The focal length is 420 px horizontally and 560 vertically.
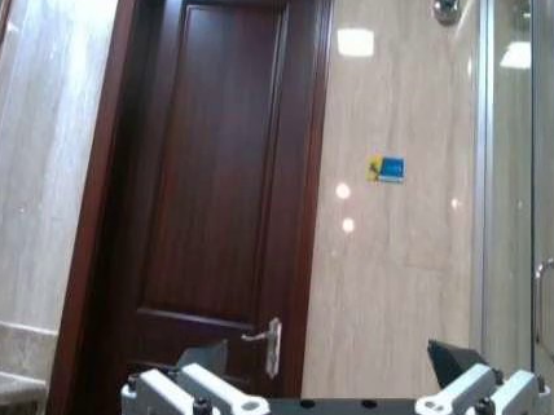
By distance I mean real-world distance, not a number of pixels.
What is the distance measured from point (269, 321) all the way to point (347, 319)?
0.28m

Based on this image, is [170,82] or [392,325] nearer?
[392,325]

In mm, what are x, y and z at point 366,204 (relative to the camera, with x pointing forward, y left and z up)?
(1389, -301, 8)

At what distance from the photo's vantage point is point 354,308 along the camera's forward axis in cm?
132.9

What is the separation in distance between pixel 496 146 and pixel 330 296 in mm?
647

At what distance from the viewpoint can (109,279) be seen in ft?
5.19

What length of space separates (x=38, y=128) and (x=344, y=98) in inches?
45.06

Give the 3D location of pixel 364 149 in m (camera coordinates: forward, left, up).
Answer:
(1.428, -0.300, 0.151)

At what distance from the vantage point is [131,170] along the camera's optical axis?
1655 mm

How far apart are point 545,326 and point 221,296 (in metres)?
1.01

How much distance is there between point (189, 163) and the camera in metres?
1.62

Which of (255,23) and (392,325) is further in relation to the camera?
(255,23)

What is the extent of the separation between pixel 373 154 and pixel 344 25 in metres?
0.39

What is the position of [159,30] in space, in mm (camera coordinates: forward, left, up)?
(1756, 476, 544)

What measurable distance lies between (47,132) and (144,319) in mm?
645

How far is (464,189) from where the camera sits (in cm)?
134.9

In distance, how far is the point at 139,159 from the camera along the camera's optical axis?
65.30 inches

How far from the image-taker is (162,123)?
167.3cm

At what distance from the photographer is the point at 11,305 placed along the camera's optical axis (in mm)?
1515

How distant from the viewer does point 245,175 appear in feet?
5.18
